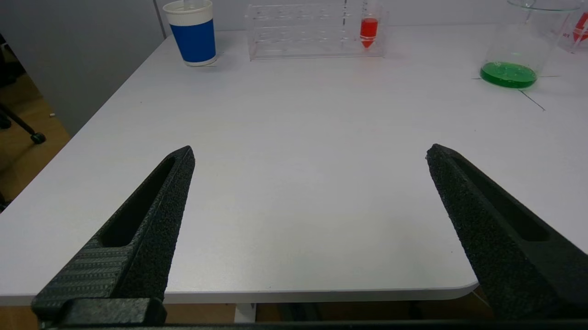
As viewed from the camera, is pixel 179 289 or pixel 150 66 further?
pixel 150 66

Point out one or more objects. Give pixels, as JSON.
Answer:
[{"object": "glass beaker", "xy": [510, 68]}]

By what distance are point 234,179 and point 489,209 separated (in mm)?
252

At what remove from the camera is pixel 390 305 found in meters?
0.242

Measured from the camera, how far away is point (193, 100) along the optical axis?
437 mm

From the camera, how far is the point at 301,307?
0.233m

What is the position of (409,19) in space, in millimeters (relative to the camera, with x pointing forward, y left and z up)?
(657, -265, 319)

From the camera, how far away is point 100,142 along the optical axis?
14.30 inches

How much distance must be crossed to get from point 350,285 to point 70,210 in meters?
0.268

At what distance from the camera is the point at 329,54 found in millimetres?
545

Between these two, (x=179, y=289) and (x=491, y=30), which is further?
(x=491, y=30)

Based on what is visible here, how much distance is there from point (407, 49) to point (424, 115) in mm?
237

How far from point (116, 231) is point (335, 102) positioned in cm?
37.0

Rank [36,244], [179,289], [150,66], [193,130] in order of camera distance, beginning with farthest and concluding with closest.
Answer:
[150,66]
[193,130]
[36,244]
[179,289]

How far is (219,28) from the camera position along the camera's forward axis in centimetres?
68.3

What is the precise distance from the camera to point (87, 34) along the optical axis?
30.24 inches

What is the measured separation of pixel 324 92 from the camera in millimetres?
442

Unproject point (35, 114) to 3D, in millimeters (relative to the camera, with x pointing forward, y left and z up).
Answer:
(2108, 1836, 346)
